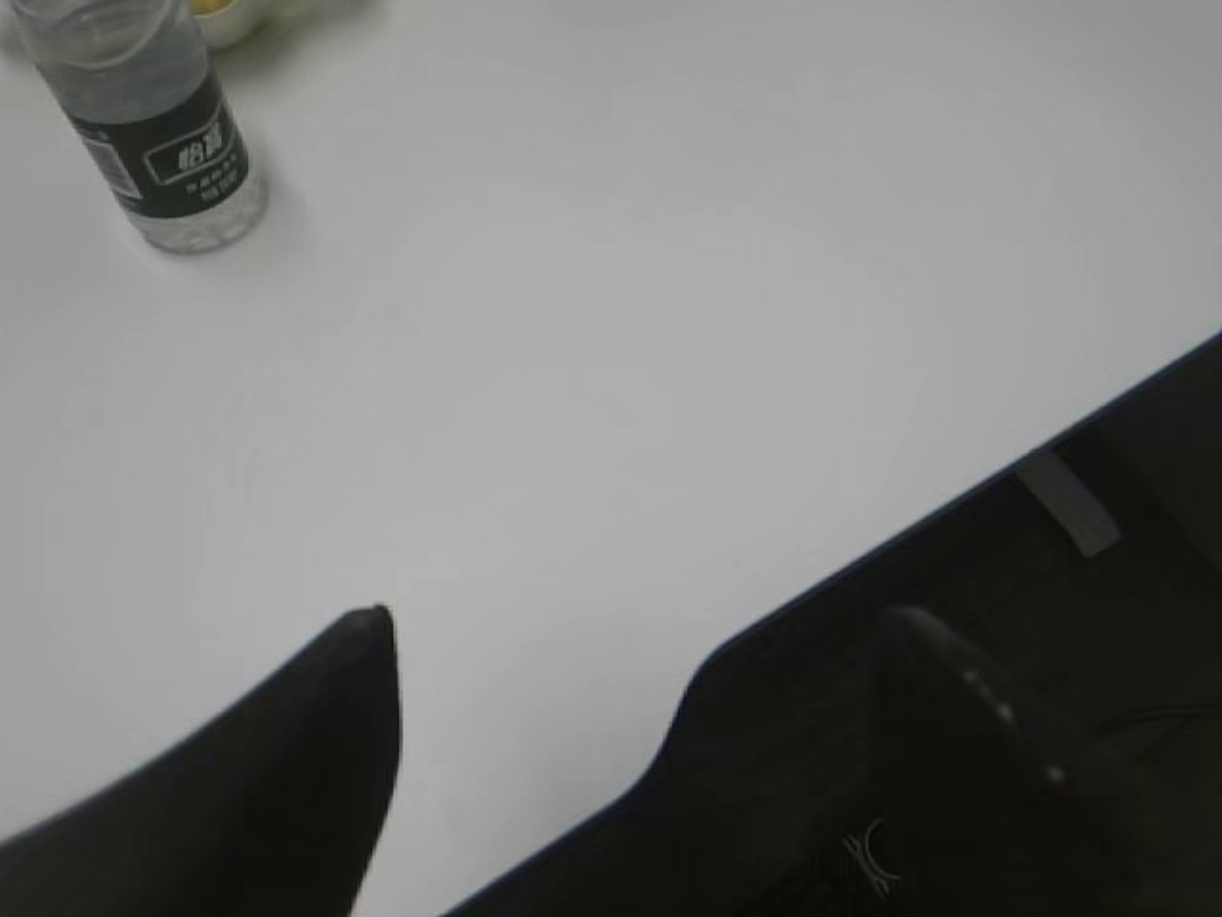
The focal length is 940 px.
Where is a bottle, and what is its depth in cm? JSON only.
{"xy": [125, 65], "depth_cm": 34.4}
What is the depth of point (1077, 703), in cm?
111.2
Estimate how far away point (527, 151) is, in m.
0.458
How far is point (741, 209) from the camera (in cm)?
44.0
